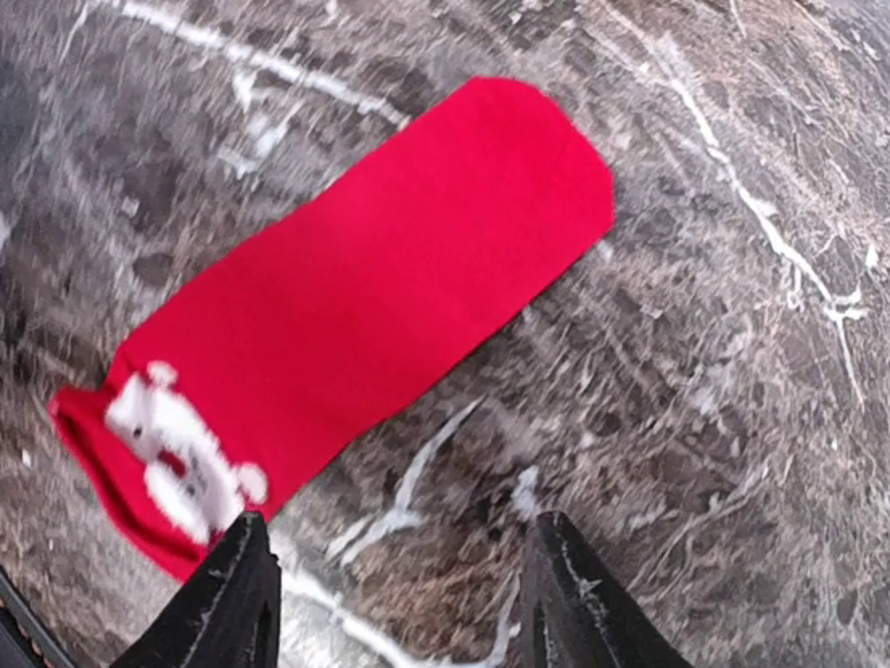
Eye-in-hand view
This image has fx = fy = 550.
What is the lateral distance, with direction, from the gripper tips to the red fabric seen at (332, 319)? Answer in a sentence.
Compared with the fingertips, the red fabric seen at (332, 319) sits off to the side by 2.3 centimeters to the left.
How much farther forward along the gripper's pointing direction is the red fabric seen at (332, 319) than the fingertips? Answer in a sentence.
Measured along the approach axis, the fingertips are short of the red fabric seen at (332, 319) by 10.3 centimeters.
